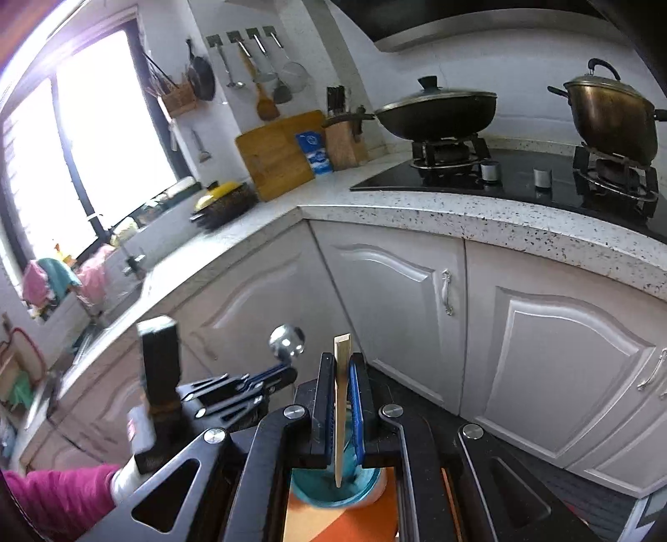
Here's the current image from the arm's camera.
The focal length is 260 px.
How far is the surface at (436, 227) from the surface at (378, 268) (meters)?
0.236
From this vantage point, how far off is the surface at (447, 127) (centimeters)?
43.7
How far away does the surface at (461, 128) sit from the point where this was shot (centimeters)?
43.0
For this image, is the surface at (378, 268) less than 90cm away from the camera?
Yes
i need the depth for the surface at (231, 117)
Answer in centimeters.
72.2
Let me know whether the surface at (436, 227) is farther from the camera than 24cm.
Yes
